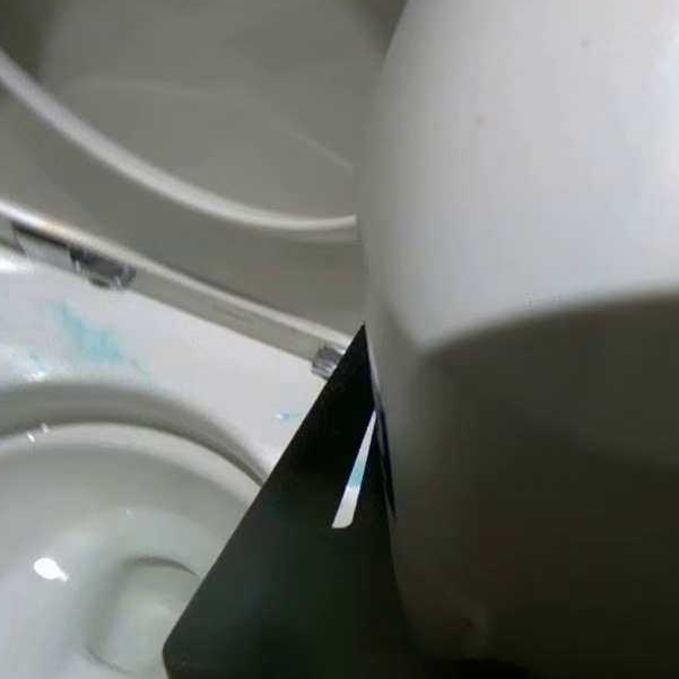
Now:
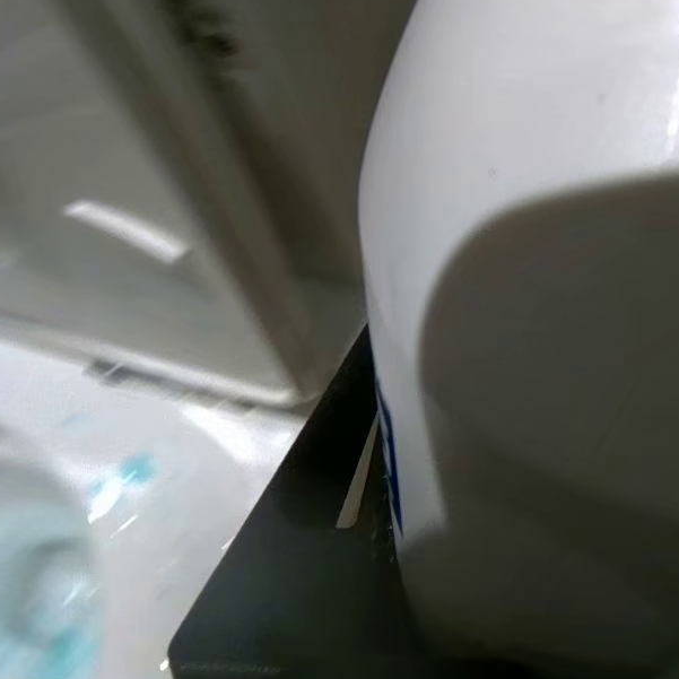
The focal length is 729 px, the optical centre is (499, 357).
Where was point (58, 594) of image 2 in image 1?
[147, 617]
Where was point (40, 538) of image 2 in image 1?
[141, 550]
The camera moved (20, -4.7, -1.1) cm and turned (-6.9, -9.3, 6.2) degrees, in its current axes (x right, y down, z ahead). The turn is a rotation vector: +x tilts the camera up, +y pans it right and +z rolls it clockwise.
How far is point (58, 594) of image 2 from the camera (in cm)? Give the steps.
In image 1: (147, 617)
Lens distortion: small
With the camera's turn undone = (147, 617) rotated by (6.9, 9.3, -6.2) degrees = (315, 537)
Disparity in x = 315 − 58 = 257 px
Pixels from centre = 315 − 499 = -184 px
Depth = (focal length × move right − pixels from centre × move ahead) ÷ disparity = (729 × 20 − (-184) × (-1.1)) ÷ 257 = (14580 − 202.4) ÷ 257 = 14377.6 ÷ 257 = 55.9 cm
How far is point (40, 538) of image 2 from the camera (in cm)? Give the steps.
In image 1: (141, 550)
Lens distortion: small
With the camera's turn undone = (141, 550) rotated by (6.9, 9.3, -6.2) degrees = (301, 478)
Disparity in x = 301 − 40 = 261 px
Pixels from centre = 301 − 499 = -198 px
Depth = (focal length × move right − pixels from centre × move ahead) ÷ disparity = (729 × 20 − (-198) × (-1.1)) ÷ 261 = (14580 − 217.8) ÷ 261 = 14362.2 ÷ 261 = 55.0 cm
